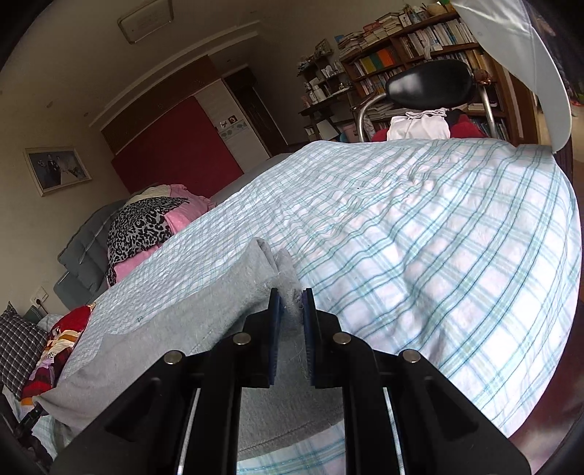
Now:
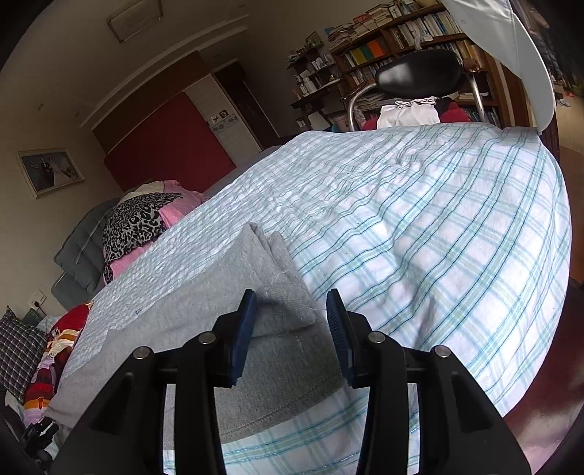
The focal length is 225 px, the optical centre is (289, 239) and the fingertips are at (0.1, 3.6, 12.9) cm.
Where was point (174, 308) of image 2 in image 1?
[176, 321]
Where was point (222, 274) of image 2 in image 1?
[225, 288]
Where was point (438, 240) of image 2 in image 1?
[451, 268]
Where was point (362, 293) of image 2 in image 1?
[371, 321]
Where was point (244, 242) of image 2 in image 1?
[250, 257]
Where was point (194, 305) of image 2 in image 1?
[196, 320]
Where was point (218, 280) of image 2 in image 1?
[221, 294]
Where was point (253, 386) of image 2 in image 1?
[256, 410]
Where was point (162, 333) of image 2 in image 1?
[163, 345]
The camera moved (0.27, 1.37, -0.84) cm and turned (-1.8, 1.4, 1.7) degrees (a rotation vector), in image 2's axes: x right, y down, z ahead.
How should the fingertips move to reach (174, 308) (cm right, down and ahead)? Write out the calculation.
Same point in image 1: (176, 321)
Lens distortion: too large to triangulate
Depth ≈ 29.1 cm
Right of the camera ≈ -17.0 cm
Down from the camera ≈ 10.2 cm
Offset = (right, down, depth) - fingertips = (-17.0, 10.2, 29.1) - (0.1, 3.6, 12.9) = (-17.1, 6.6, 16.2) cm
Would closing now pinch that exact spot? no
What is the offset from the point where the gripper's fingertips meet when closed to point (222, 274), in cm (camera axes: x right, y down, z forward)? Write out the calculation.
Same point in image 1: (225, 288)
Lens distortion: too large to triangulate
Depth ≈ 28.6 cm
Right of the camera ≈ -8.8 cm
Down from the camera ≈ 4.6 cm
Offset = (right, down, depth) - fingertips = (-8.8, 4.6, 28.6) - (0.1, 3.6, 12.9) = (-8.9, 1.0, 15.7) cm
Would closing now pinch that exact spot? no
